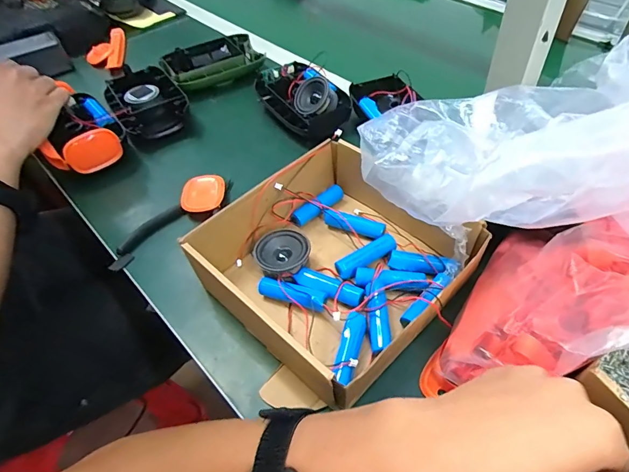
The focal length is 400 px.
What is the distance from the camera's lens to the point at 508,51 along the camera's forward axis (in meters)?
0.403

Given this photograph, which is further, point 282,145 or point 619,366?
point 282,145

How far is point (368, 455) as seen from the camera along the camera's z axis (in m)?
0.200

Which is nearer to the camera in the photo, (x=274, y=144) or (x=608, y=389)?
(x=608, y=389)

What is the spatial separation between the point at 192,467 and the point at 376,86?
533mm

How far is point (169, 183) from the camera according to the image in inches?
22.77

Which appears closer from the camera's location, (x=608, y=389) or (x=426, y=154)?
(x=608, y=389)

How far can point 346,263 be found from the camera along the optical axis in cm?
39.4

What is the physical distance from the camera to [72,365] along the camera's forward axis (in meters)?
0.578

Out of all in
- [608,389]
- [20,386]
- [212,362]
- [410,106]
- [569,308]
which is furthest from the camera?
[20,386]

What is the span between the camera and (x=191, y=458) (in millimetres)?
253

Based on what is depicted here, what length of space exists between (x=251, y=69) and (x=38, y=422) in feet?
1.998

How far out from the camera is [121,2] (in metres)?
0.901

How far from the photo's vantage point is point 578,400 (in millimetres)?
193

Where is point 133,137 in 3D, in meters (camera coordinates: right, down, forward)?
(-0.242, -0.130, 0.576)

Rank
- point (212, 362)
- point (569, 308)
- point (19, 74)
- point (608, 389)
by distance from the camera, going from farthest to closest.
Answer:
point (19, 74), point (212, 362), point (569, 308), point (608, 389)

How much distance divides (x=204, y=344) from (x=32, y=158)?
1.066ft

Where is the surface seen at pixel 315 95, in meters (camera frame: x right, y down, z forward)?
(0.004, -0.192, 0.573)

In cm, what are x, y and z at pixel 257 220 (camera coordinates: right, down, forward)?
(-5.7, -1.5, 42.5)

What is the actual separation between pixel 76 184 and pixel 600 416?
598mm

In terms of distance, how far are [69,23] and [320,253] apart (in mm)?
673

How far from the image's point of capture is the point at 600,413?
187 mm

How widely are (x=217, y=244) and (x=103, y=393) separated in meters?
0.375
